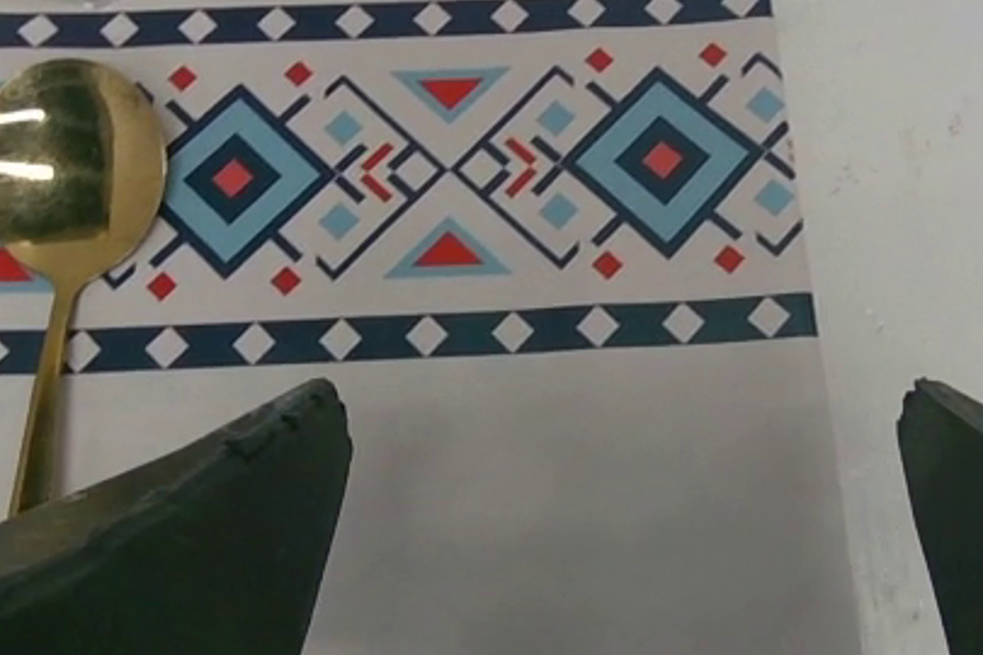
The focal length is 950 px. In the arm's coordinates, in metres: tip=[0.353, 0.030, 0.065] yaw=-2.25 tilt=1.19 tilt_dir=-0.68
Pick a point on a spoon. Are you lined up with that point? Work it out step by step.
Spoon: pixel (66, 151)
Spot straight below the gripper: (622, 450)
Error right in the image ≈ -0.114 m
Error up in the image ≈ 0.056 m
Image right, in the arm's axes = (cos(yaw), sin(yaw)) = (cos(-2.25), sin(-2.25)) = (-0.628, -0.778)
Image up, in the arm's axes = (-sin(yaw), cos(yaw)) = (0.778, -0.628)
Move = error right × image right + error up × image up = -0.114 × (-0.628, -0.778) + 0.056 × (0.778, -0.628) = (0.115, 0.054) m
Target = tip + move = (0.353, 0.030) + (0.115, 0.054) = (0.468, 0.084) m
Distance to move = √(0.115² + 0.054²) = 0.127 m
Lined up (within 0.02 m)? 0.127 ≥ 0.02, so no
